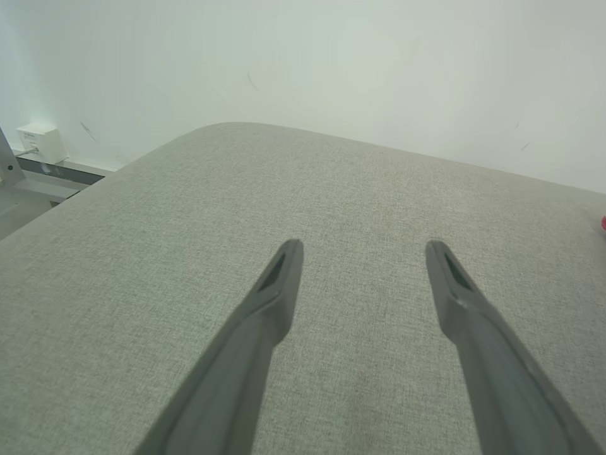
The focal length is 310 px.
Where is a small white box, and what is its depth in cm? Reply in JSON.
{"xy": [40, 136], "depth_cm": 75.0}
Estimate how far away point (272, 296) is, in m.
0.081
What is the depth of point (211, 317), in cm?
20.2
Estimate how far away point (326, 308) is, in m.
0.214
